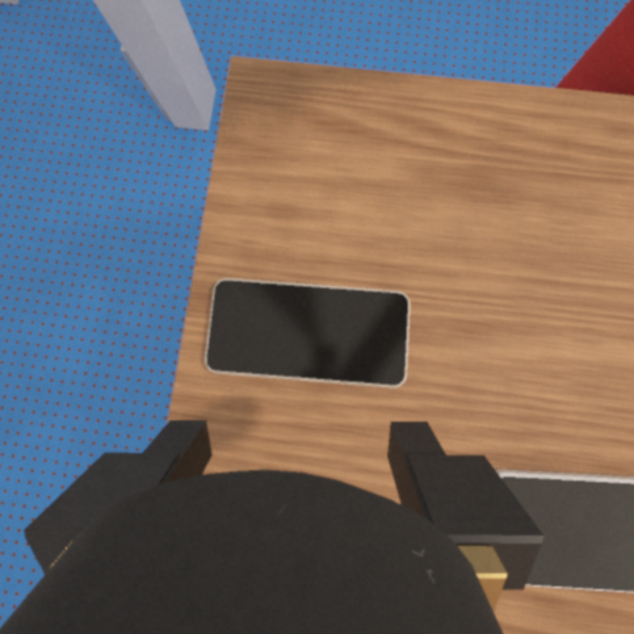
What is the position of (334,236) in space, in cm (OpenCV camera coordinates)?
(1.4, -6.2, 21.2)

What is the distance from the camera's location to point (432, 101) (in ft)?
0.745

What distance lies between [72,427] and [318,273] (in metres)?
1.396

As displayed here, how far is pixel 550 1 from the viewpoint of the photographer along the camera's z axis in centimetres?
129.2

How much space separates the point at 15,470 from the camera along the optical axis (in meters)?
1.046

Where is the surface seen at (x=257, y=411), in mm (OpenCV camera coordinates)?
(-44, 71, 193)

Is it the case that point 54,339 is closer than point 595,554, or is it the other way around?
point 595,554

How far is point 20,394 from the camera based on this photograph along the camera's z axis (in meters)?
1.092

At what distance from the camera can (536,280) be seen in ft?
0.662

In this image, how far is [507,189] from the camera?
0.700ft

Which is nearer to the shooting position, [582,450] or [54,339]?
[582,450]

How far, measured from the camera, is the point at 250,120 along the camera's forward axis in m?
0.229

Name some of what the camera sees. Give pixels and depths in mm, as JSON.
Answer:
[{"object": "phone", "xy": [309, 332], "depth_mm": 193}]

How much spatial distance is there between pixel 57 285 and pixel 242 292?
1428 mm

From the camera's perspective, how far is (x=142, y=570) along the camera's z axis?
2.7cm

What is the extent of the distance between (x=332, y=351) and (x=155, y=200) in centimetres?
135.1

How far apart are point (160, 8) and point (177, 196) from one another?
549mm
